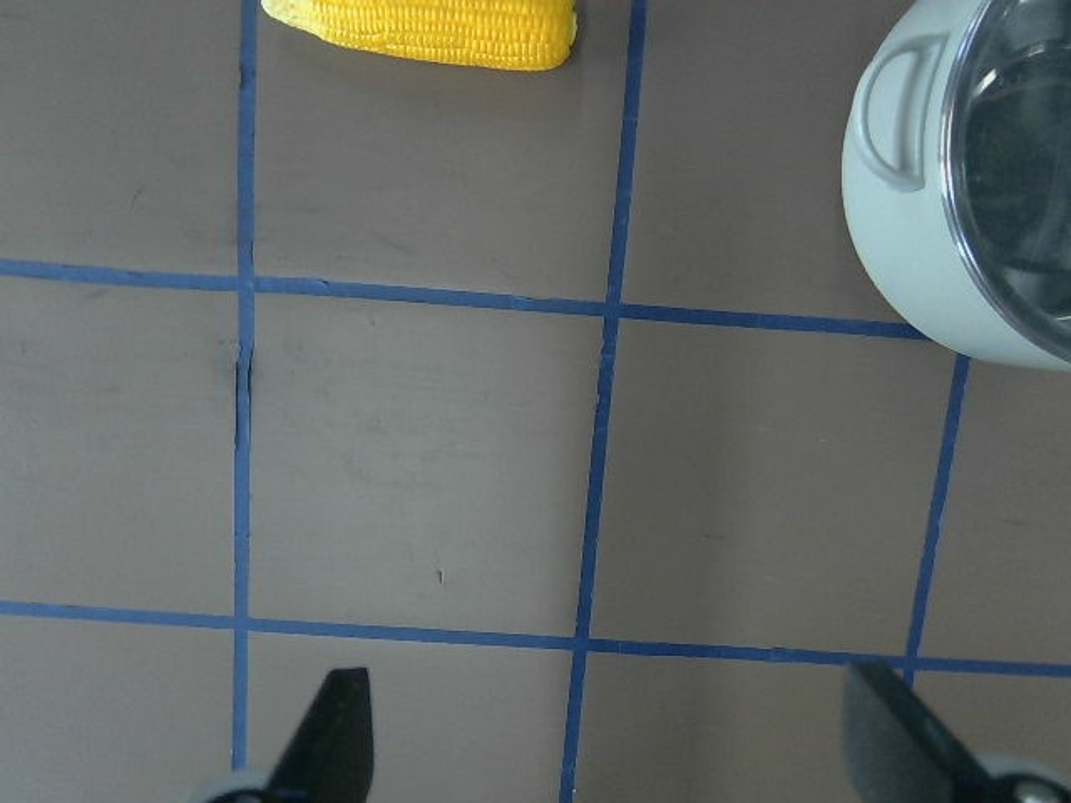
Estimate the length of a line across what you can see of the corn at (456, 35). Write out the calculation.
Real span ~ 15.4 cm
Endpoints: (315, 35), (576, 35)
Span in the image = 576 - 315 = 261 px
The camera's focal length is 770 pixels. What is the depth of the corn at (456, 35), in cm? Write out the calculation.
Distance from the camera = focal length * real span / span in the image = 770 * 15.4 / 261 = 45.4 cm
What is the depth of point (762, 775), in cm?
57.3
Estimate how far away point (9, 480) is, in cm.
52.4
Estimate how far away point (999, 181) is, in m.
0.45
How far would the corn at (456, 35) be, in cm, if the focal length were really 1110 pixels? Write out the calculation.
Distance from the camera = focal length * real span / span in the image = 1110 * 15.4 / 261 = 65.5 cm
